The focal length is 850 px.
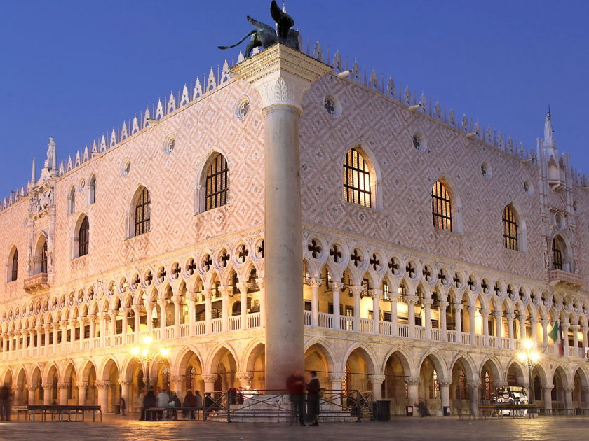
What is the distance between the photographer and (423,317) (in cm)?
2980

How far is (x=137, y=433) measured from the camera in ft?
41.0

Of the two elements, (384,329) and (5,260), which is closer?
(384,329)

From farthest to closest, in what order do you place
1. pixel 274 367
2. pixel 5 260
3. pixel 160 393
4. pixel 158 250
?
pixel 5 260 → pixel 158 250 → pixel 160 393 → pixel 274 367

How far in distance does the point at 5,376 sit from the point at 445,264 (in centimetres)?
2119

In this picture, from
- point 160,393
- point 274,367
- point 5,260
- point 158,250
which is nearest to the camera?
point 274,367

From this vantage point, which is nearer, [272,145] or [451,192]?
[272,145]

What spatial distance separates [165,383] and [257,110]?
12020 mm

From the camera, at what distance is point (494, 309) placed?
32578 millimetres

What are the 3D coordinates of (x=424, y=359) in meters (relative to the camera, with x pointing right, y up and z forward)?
(4.43, -4.74, 28.94)

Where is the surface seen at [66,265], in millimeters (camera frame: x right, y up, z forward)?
(-9527, -1887, 35345)

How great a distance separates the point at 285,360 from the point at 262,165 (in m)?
7.02

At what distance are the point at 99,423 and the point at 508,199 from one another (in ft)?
67.5

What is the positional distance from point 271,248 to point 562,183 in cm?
2028

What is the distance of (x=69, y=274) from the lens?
34.9 meters

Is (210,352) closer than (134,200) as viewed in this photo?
Yes

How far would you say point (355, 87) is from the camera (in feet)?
92.5

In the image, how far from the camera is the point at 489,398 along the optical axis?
3330cm

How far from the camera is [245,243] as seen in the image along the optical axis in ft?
83.5

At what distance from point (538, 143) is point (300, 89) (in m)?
18.0

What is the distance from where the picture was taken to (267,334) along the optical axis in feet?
68.2

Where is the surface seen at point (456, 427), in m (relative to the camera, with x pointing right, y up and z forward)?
(3.05, -3.89, 15.98)

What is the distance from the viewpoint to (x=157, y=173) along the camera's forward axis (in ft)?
101
